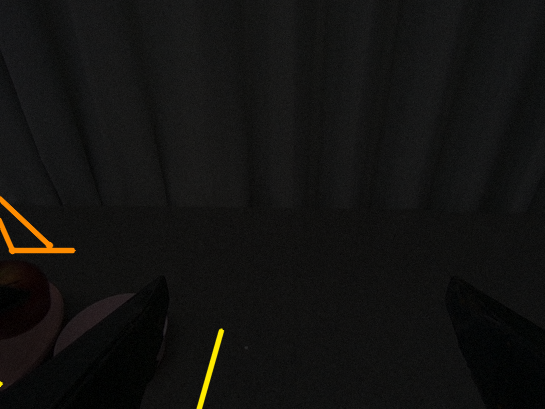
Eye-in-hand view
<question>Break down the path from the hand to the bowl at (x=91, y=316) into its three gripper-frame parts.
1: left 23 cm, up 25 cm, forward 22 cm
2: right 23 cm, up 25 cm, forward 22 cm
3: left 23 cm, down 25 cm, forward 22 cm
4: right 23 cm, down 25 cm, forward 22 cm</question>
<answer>3</answer>
